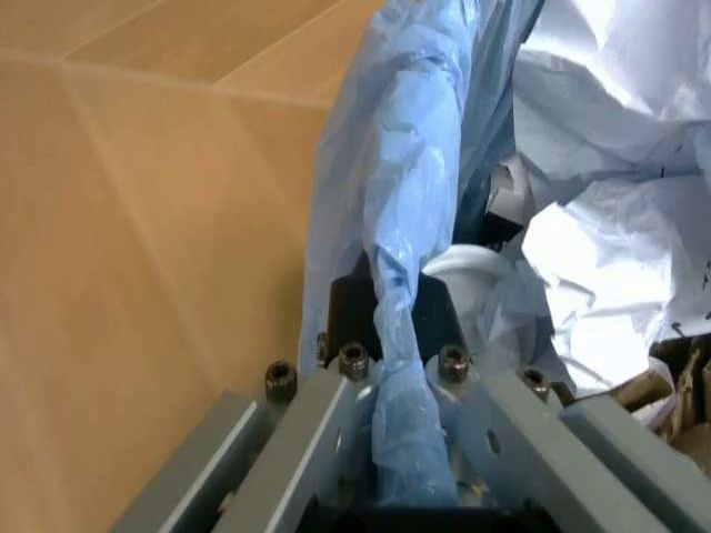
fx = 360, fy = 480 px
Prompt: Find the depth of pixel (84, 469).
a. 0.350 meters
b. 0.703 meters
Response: a

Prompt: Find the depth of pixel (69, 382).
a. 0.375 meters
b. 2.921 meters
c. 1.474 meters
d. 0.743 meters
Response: a

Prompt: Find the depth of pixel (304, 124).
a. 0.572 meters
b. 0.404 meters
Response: a

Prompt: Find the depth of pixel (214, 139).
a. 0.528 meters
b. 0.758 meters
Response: a

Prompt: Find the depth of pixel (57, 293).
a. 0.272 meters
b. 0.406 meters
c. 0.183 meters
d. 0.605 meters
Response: b

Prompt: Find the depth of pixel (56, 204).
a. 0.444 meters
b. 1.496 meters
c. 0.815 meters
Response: a

